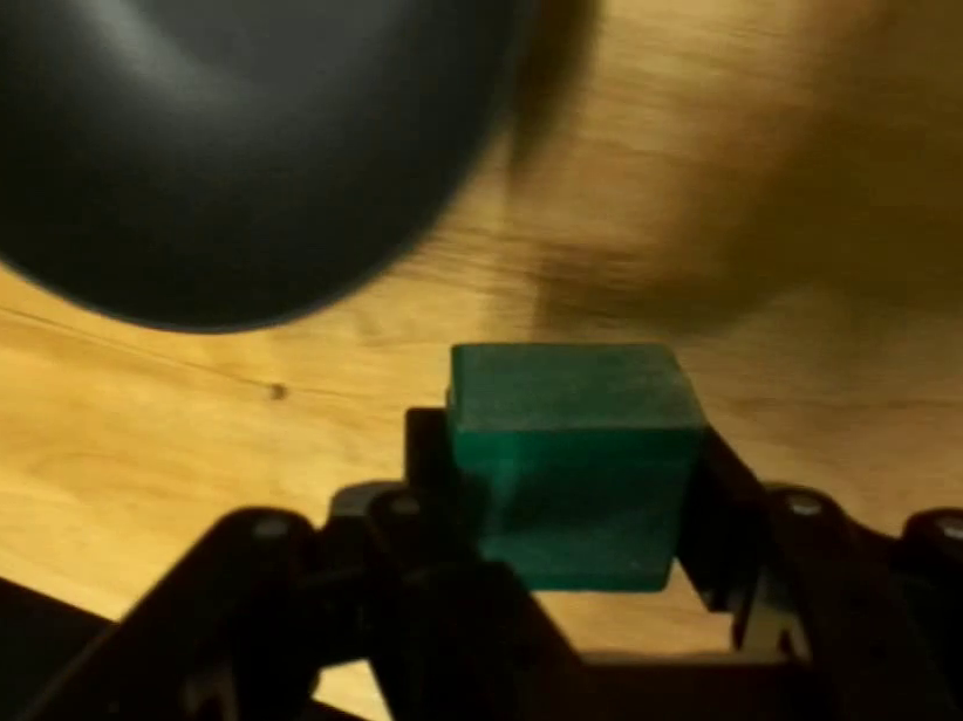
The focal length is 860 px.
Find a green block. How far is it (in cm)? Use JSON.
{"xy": [574, 417], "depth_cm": 14.1}
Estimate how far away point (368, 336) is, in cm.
27.3
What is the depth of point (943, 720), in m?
0.075
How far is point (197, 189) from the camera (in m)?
0.236
